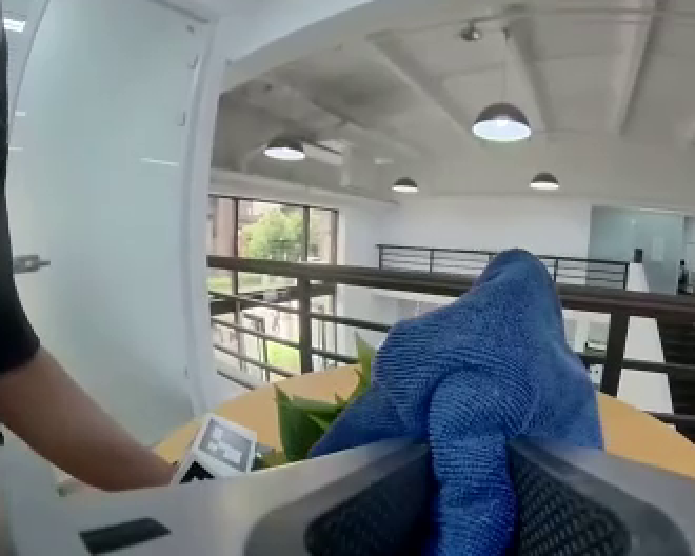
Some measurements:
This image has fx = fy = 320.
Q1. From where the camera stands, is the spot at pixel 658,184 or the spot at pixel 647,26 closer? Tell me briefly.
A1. That would be the spot at pixel 647,26.

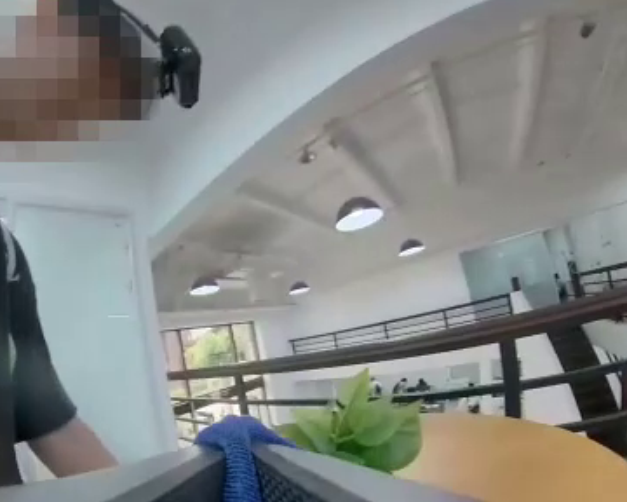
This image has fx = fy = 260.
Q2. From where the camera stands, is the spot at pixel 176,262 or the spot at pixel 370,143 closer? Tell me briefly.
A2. That would be the spot at pixel 370,143.

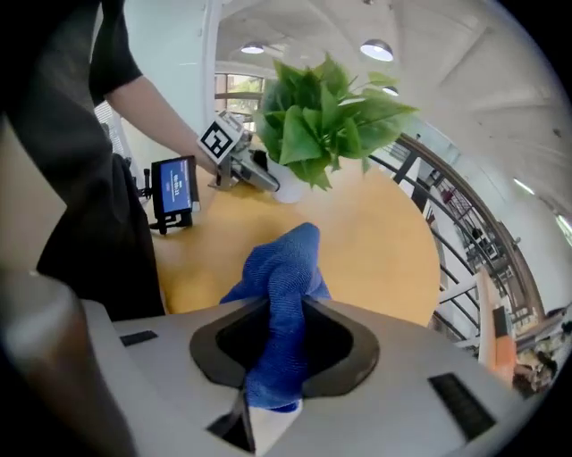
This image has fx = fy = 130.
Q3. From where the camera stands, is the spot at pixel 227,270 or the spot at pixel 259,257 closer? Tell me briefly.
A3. That would be the spot at pixel 259,257.

